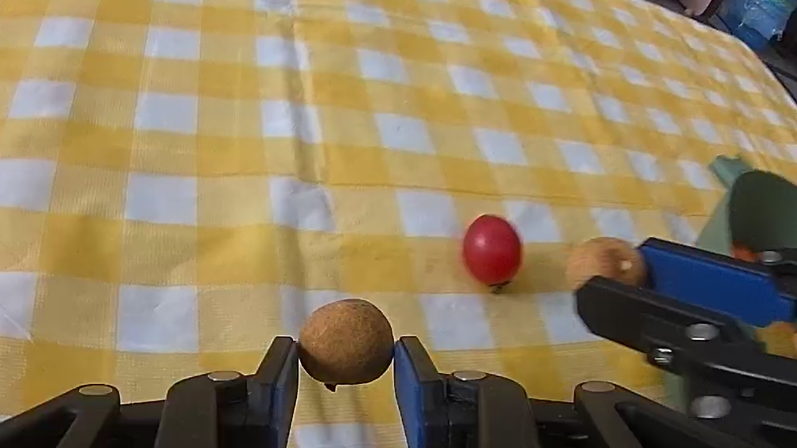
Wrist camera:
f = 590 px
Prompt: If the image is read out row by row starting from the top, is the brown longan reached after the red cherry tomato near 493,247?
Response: yes

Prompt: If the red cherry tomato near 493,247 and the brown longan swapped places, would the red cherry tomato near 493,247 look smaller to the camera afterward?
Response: no

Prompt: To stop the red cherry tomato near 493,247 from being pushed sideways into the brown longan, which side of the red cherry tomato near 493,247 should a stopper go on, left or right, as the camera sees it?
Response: left

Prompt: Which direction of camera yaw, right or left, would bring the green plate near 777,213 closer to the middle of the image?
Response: right

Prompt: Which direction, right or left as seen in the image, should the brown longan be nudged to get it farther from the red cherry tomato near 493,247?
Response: left

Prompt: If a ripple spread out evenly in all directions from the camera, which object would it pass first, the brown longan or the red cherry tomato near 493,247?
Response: the brown longan

